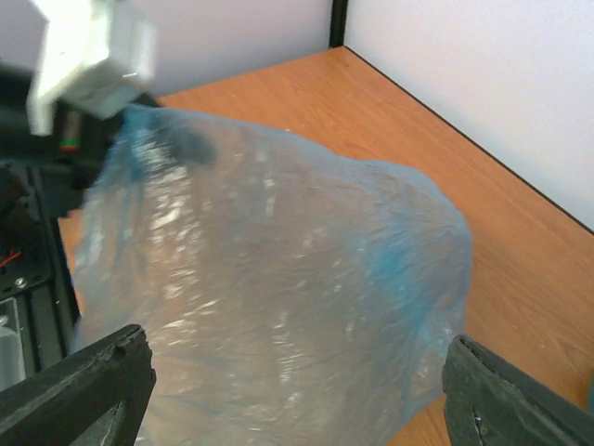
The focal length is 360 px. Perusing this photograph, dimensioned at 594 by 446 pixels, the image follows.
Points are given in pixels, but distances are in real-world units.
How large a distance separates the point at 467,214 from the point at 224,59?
63.0 cm

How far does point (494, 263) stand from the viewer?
0.52 meters

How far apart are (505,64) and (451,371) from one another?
25.97 inches

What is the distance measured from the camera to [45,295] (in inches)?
18.76

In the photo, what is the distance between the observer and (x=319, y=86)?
78.5cm

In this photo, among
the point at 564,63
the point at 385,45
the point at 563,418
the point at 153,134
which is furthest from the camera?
the point at 385,45

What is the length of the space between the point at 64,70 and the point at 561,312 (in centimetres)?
58.1

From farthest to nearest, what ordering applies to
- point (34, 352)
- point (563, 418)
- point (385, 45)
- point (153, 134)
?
point (385, 45) → point (34, 352) → point (153, 134) → point (563, 418)

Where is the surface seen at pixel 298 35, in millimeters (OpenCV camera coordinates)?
(4, -460, 897)

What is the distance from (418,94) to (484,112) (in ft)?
0.55

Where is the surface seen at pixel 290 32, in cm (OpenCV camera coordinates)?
(-1.4, -46.0, 87.9)

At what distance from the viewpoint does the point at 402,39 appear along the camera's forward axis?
2.514 feet

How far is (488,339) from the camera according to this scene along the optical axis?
449 millimetres

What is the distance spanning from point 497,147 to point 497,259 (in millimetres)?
255

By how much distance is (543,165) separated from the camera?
604mm

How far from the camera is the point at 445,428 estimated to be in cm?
39.0

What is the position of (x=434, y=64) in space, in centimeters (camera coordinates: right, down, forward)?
(27.5, -31.2, 71.9)

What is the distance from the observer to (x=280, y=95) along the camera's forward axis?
76.3cm

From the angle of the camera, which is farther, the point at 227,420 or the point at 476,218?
the point at 476,218

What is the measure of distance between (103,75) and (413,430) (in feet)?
1.40

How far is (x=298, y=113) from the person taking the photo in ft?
2.37

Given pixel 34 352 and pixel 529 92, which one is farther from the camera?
pixel 529 92

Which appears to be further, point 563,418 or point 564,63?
point 564,63
